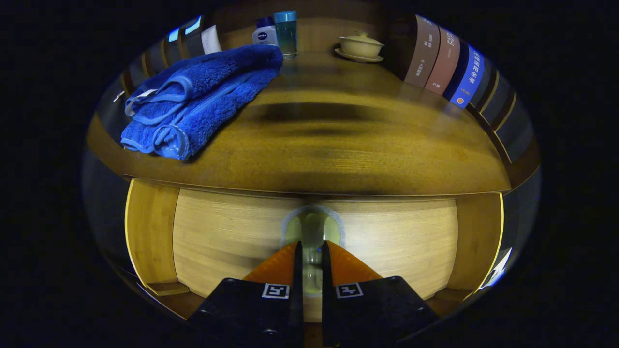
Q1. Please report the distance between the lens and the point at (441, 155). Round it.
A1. Somewhere near 4 inches.

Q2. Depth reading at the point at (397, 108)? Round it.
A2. 4 inches from the camera.

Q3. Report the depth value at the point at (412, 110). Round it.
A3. About 4 inches.

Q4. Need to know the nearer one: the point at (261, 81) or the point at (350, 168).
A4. The point at (350, 168) is nearer.

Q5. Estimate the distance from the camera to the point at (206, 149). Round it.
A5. I'd say 4 inches.

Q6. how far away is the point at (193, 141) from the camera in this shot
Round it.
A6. Depth: 3 inches.

